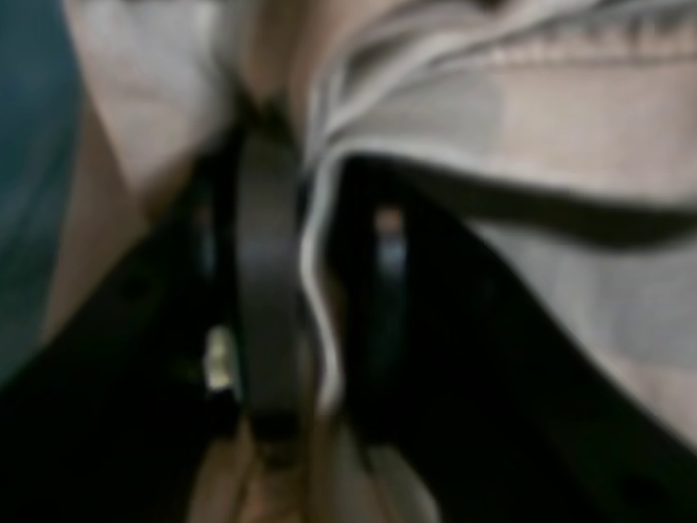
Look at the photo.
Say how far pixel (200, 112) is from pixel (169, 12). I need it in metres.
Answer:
~0.017 m
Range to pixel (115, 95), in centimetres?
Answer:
Roughly 11.5 cm.
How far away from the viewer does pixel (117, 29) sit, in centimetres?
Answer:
Depth: 11.4 cm.
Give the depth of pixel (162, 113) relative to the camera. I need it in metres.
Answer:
The depth is 0.116 m.
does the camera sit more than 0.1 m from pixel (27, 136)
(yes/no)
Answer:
Yes.
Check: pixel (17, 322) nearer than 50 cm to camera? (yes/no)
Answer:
Yes.
